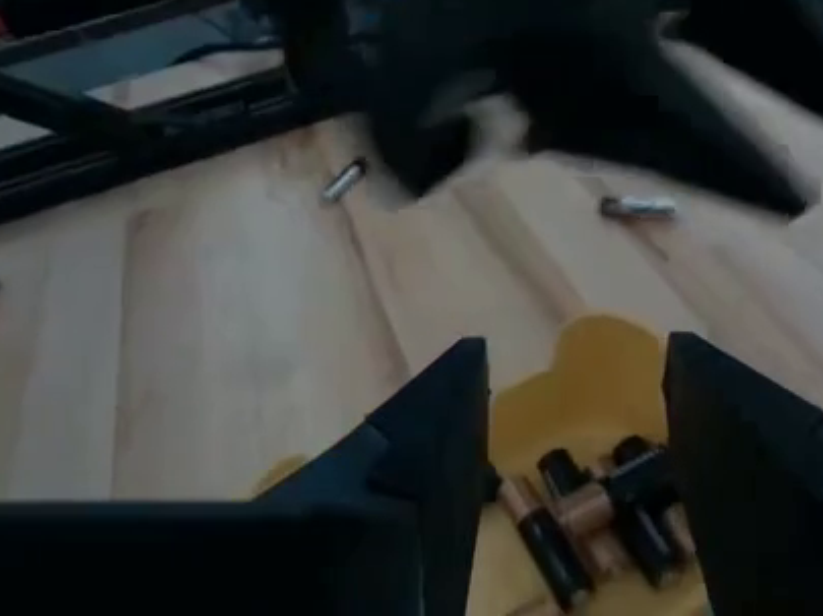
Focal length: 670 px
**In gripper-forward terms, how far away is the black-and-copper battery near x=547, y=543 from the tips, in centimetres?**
8.6 centimetres.

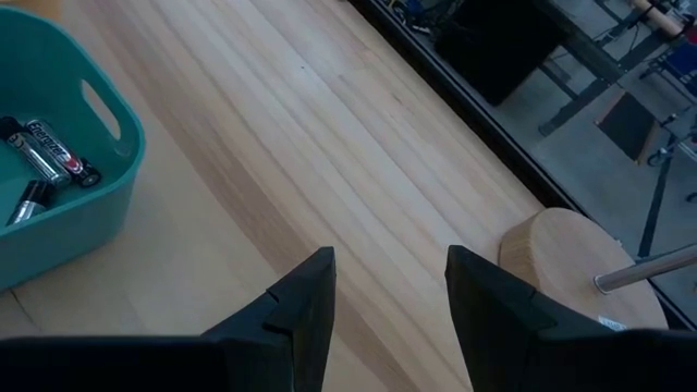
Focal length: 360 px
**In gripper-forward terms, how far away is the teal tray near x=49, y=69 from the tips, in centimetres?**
8.1 centimetres.

